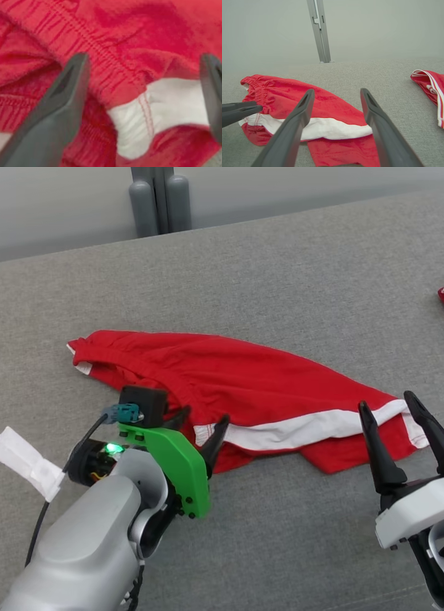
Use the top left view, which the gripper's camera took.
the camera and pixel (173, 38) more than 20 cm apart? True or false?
false
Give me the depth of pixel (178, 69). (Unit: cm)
Somewhere near 12.2 cm.
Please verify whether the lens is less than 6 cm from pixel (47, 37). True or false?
false
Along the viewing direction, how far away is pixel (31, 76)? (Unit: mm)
Its depth is about 125 mm.
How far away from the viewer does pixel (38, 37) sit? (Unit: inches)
Somewhere near 4.5 in.
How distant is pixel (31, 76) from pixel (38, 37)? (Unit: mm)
About 20 mm, straight-line.
